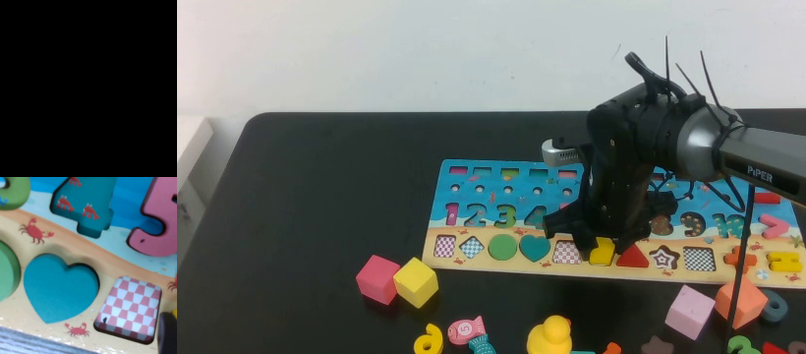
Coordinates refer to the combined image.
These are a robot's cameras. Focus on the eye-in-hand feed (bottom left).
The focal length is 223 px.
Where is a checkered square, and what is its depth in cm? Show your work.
Location: (129, 308)
Opposite edges: (122, 337), (138, 280)
Size in the image = √((138 − 122)² + (337 − 280)²) = 59 px
True size ≈ 3.3 cm
Distance from the camera = focal length × true size ÷ size in the image = 223 × 3.3 ÷ 59 = 12.5 cm
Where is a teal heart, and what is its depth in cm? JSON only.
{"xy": [59, 288], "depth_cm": 10.6}
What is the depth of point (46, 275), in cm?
10.5
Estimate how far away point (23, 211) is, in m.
0.104
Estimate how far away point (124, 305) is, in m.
0.119
